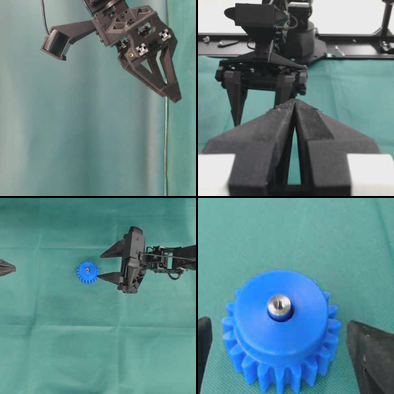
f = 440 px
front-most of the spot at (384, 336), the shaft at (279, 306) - The spot at (384, 336).
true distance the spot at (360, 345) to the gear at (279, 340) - 2.9 in.
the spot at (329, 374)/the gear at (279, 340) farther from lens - The spot at (329, 374).
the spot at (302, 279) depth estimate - 9.2 in.
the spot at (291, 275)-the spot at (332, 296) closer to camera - The spot at (291, 275).
